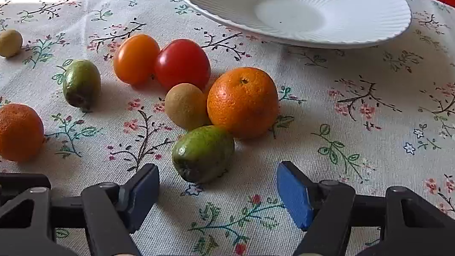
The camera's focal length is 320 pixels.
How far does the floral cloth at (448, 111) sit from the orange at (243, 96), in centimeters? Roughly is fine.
18 cm

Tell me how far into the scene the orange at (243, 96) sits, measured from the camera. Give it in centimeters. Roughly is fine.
17 cm

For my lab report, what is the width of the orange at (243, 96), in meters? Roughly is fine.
0.04 m

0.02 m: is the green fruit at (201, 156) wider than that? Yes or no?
yes

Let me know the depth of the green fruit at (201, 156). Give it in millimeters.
154 mm

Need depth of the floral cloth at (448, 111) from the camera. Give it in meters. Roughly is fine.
0.21 m

